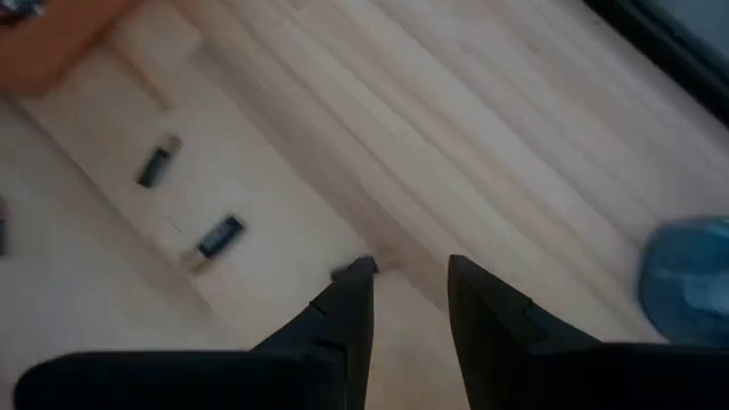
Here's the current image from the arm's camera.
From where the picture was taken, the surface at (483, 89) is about 29.7 centimeters away.
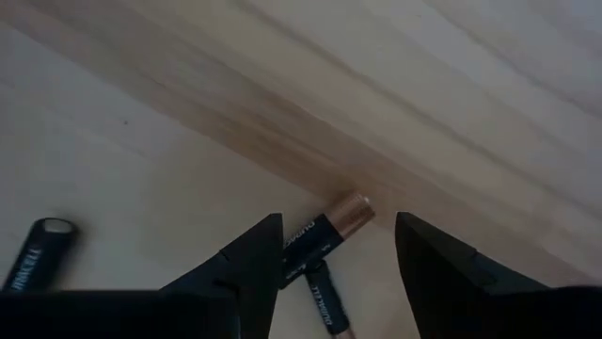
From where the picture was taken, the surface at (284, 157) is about 12.4 centimeters away.
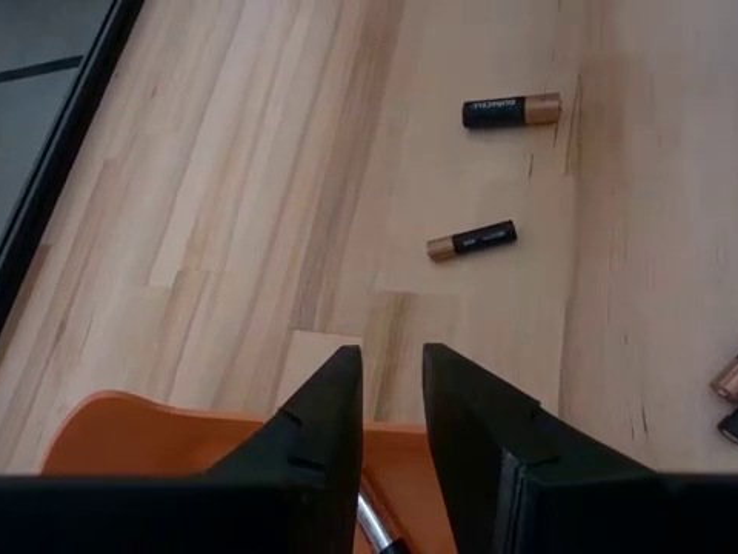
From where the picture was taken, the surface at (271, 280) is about 28.7 centimeters away.
